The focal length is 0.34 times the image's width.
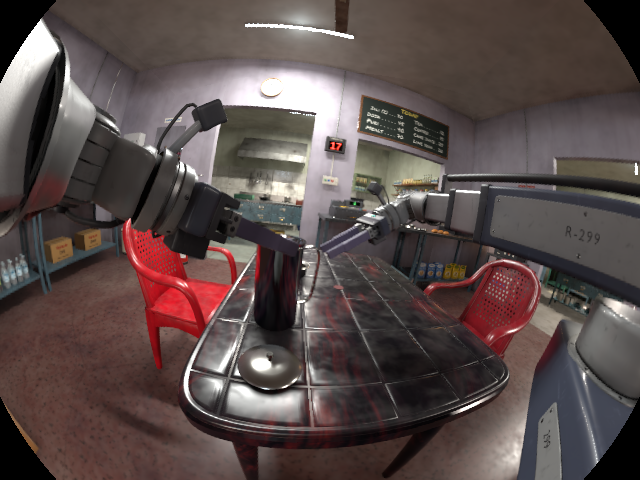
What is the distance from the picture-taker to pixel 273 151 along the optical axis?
5.414 meters

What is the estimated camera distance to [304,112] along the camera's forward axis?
98.76 inches

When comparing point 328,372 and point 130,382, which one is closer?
point 328,372

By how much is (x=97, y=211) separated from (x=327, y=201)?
3.512 meters

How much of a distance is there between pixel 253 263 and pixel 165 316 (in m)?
0.520

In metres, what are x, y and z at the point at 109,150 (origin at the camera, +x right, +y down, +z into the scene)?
(-0.141, -0.060, 0.085)

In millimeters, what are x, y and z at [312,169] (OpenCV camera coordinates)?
(-96, -899, 2638)

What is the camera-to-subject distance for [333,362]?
0.355 m

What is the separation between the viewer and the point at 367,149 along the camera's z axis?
20.841 feet

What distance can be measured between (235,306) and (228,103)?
9.384ft

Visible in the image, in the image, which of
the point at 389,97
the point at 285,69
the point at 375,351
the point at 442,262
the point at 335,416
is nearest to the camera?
the point at 335,416

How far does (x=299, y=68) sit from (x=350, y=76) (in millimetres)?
725

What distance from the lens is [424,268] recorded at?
2621 millimetres

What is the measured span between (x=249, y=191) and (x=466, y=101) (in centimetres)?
589.5

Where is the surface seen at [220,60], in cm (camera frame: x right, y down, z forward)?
(-143.4, -258.8, 209.1)

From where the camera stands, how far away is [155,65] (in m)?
1.822

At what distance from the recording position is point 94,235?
165.3 centimetres

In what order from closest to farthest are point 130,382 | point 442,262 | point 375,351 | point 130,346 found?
point 375,351 < point 130,382 < point 130,346 < point 442,262

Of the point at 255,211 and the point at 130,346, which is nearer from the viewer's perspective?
the point at 130,346

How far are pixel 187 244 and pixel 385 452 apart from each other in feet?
3.700

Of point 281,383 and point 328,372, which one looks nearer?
point 281,383

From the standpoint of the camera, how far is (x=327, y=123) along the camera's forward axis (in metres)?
2.530

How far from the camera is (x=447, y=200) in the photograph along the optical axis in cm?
33.6
